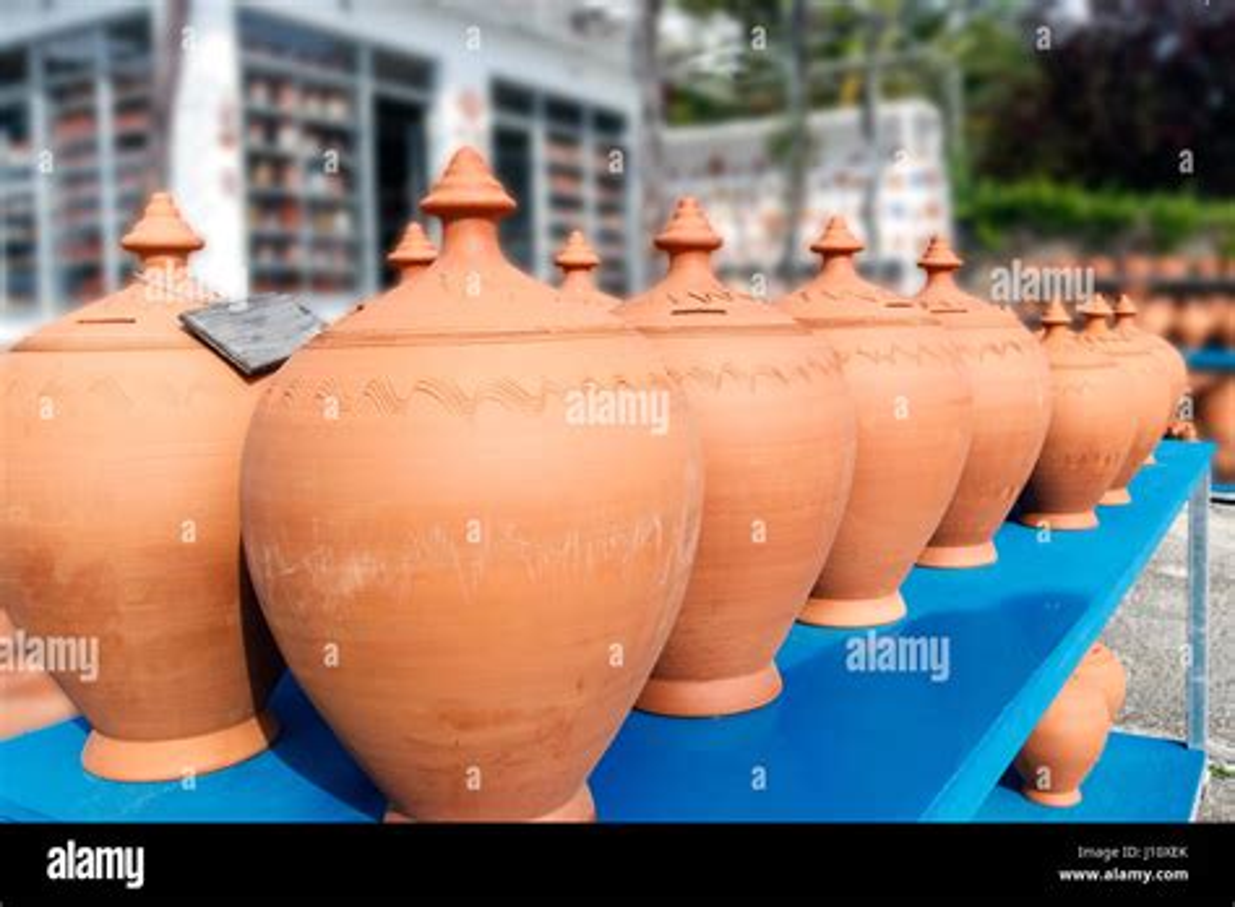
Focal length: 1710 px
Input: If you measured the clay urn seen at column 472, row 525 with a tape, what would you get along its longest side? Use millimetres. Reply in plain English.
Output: It's about 440 mm long.
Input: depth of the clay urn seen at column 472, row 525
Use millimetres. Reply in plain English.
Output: Around 1089 mm.
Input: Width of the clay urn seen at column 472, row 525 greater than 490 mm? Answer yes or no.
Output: No.
